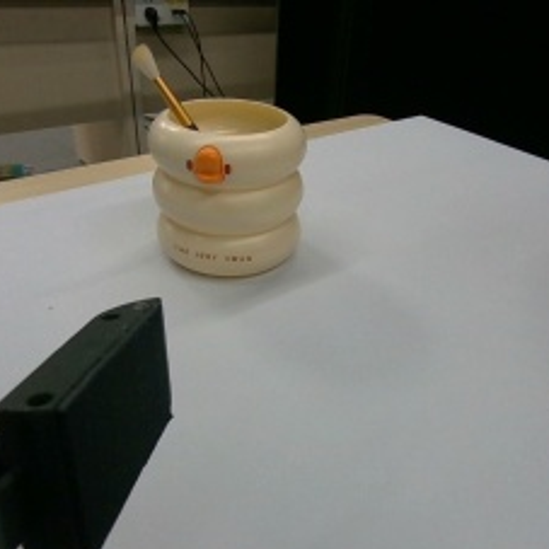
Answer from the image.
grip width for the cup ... 10 centimetres
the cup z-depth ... 31 centimetres
